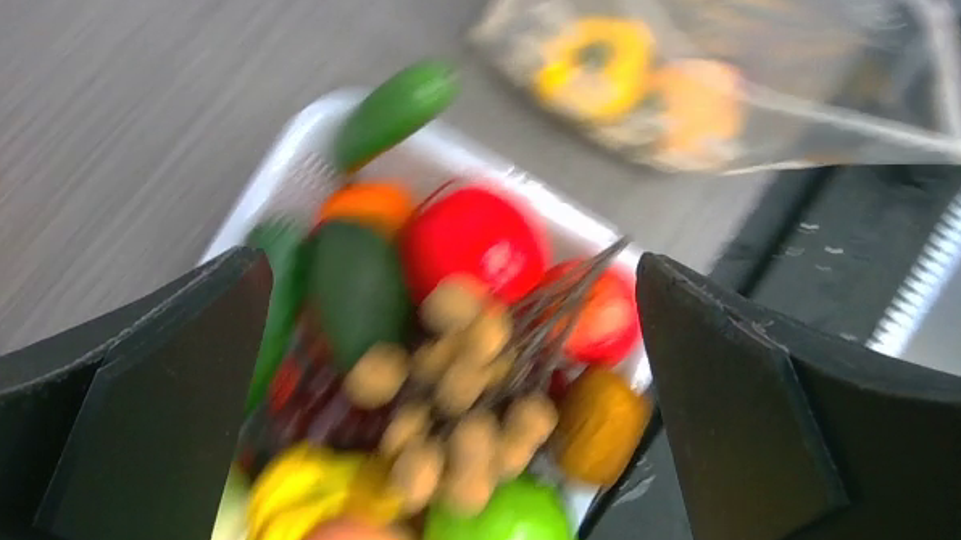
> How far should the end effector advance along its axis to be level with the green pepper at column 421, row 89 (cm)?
Around 16 cm
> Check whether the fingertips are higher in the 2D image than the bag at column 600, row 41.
No
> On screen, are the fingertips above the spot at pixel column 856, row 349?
Yes
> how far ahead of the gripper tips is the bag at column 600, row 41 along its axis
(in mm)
Around 241 mm
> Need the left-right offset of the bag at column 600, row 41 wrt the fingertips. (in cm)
9 cm to the right
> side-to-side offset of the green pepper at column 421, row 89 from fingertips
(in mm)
17 mm to the left
